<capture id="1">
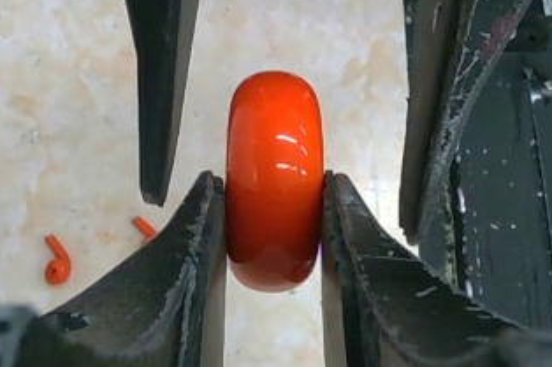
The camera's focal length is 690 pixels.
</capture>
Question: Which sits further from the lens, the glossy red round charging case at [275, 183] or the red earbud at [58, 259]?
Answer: red earbud

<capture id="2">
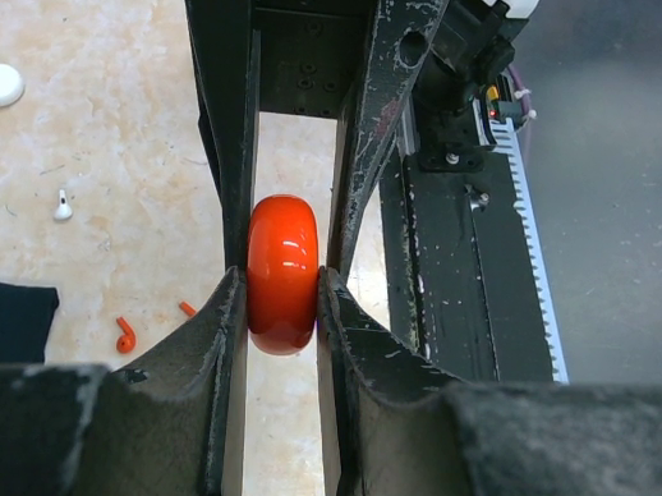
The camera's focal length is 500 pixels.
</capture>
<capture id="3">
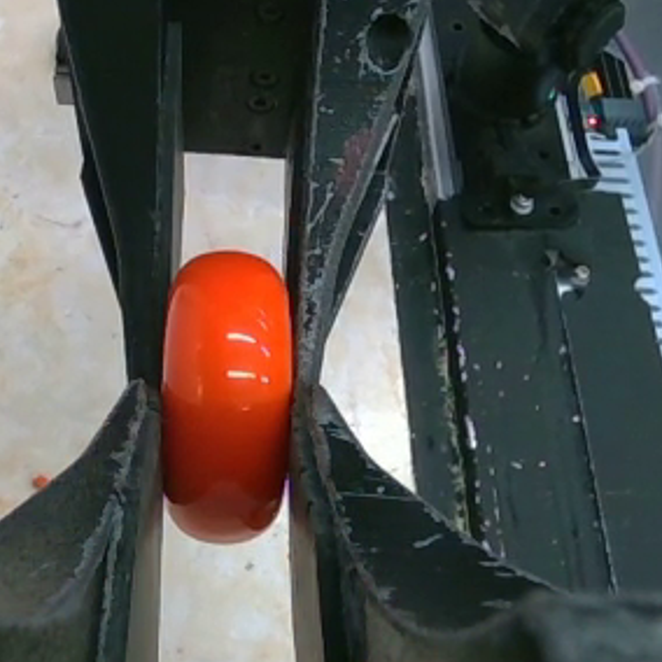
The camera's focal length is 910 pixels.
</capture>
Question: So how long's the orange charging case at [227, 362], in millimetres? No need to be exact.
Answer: 46

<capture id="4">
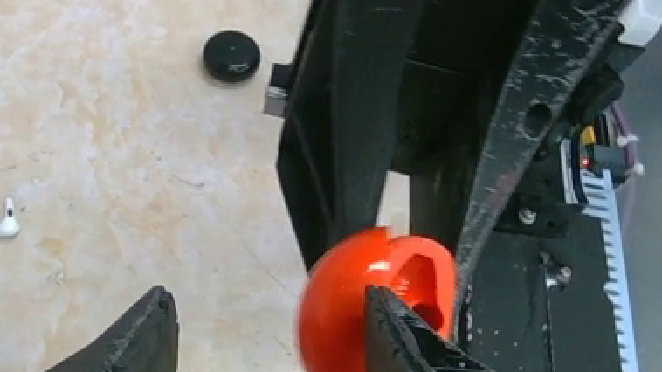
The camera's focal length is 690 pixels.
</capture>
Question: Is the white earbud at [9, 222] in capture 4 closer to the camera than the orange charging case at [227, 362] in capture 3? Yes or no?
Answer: No

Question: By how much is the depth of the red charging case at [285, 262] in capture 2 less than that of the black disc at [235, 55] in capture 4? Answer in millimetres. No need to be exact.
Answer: 439

